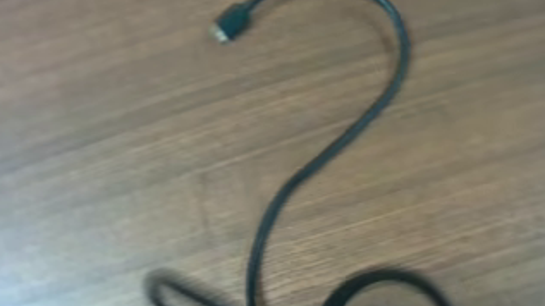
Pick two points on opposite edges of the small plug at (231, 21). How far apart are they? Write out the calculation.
Physical size ~ 3.1 cm
Opposite edges: (216, 37), (247, 7)
Size in the image = sqrt((247 - 216)**2 + (37 - 7)**2) = 43 px
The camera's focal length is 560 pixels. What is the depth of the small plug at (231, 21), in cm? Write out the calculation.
Depth = focal length * physical size / size in the image = 560 * 3.1 / 43 = 40.4 cm
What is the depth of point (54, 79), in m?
0.38
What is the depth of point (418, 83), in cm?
38.0
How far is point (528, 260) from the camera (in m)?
0.34
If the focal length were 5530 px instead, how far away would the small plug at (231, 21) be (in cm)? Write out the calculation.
Depth = focal length * physical size / size in the image = 5530 * 3.1 / 43 = 398.7 cm
